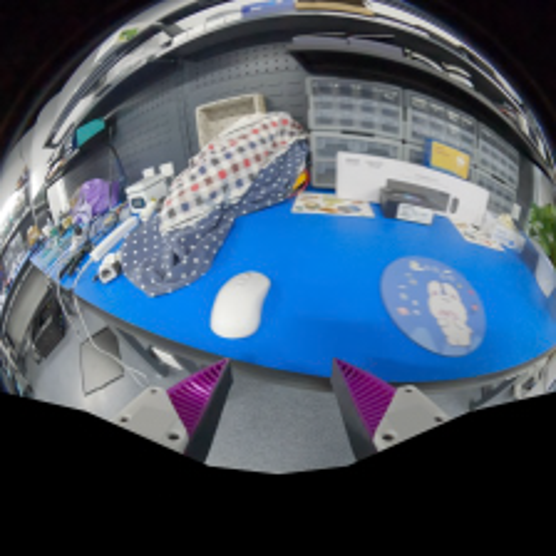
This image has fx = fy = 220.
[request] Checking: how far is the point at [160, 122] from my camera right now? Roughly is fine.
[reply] 0.71 meters, roughly.
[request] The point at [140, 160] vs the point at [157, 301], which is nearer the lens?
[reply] The point at [157, 301] is nearer.
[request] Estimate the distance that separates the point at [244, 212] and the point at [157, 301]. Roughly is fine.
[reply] Looks like 0.31 meters.
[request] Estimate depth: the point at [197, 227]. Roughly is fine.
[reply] 0.43 meters from the camera.
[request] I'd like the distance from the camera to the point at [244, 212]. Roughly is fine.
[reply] Its depth is about 0.53 meters.
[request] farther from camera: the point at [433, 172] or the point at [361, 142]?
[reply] It would be the point at [361, 142].
